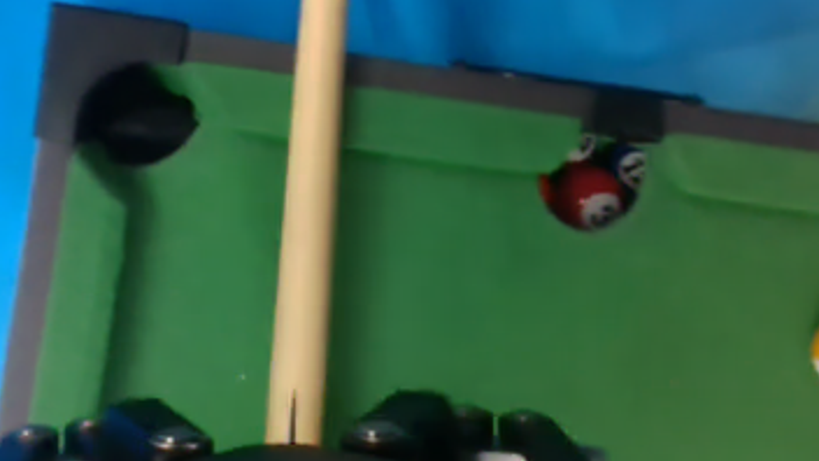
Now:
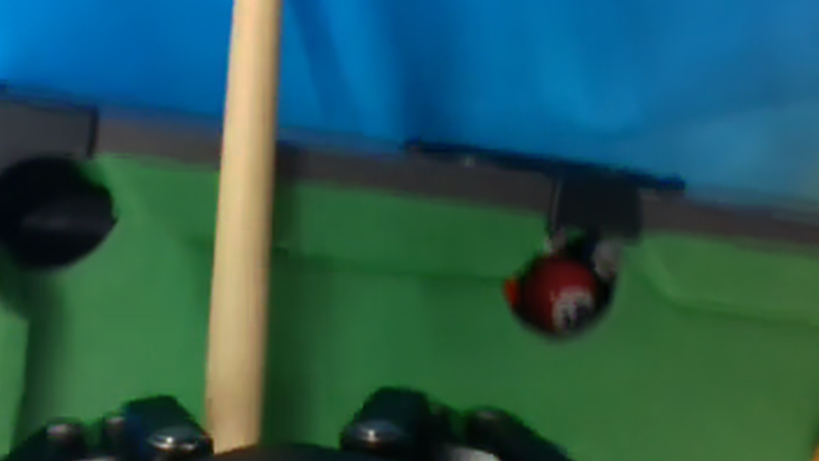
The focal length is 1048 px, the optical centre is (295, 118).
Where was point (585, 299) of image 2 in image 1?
[612, 201]
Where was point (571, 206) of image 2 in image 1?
[603, 112]
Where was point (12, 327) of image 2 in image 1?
[114, 211]
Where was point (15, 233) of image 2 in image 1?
[106, 137]
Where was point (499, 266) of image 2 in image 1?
[537, 164]
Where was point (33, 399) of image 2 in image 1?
[129, 279]
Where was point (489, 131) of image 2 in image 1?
[524, 56]
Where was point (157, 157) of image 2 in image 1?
[239, 64]
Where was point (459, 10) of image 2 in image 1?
out of view
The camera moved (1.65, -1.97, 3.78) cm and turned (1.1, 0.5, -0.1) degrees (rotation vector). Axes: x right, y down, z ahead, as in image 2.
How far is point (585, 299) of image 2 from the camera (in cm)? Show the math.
Same point in image 1: (612, 201)
Lens distortion: small
With the camera's turn undone = (612, 201) rotated by (-1.1, -0.5, 0.1) degrees = (602, 222)
Shift in y = 222 - 299 = -77 px
Pixels from centre = 222 - 118 = 104 px
Depth = (focal length * move down - pixels from centre * move ahead) / shift = (1048 * (-1.97) - 104 * 3.78) / (-77) = (-2064.56 - 393.12) / (-77) = -2457.68 / (-77) = 31.9 cm
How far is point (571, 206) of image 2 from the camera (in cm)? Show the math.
Same point in image 1: (603, 112)
Lens distortion: small
With the camera's turn undone = (603, 112) rotated by (-1.1, -0.5, 0.1) degrees = (593, 133)
Shift in y = 133 - 206 = -73 px
Pixels from centre = 133 - 118 = 15 px
Depth = (focal length * move down - pixels from centre * move ahead) / shift = (1048 * (-1.97) - 15 * 3.78) / (-73) = (-2064.56 - 56.7) / (-73) = -2121.26 / (-73) = 29.1 cm
